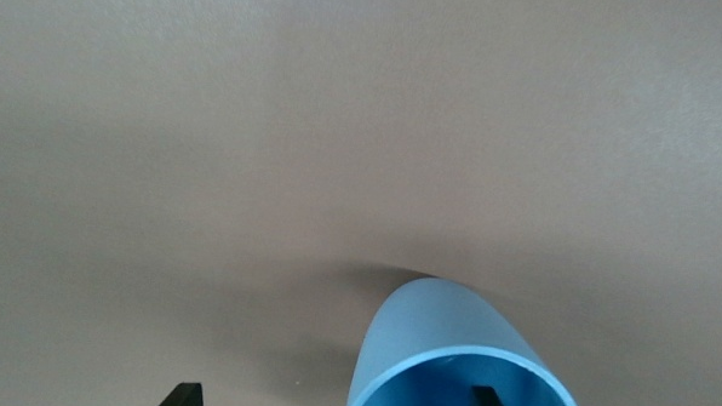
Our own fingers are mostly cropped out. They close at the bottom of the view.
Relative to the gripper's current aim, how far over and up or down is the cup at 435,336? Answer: 3.2 centimeters right; 2.5 centimeters up
